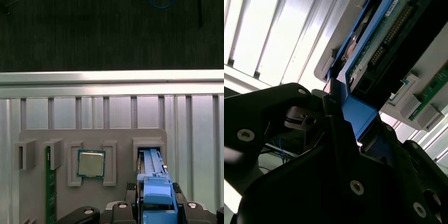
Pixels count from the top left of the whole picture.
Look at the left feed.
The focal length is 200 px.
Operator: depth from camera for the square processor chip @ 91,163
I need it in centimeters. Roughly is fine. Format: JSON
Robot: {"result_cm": 26}
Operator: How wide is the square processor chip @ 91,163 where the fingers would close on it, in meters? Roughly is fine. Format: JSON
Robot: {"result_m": 0.03}
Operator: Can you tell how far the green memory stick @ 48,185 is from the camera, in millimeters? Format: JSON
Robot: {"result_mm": 249}
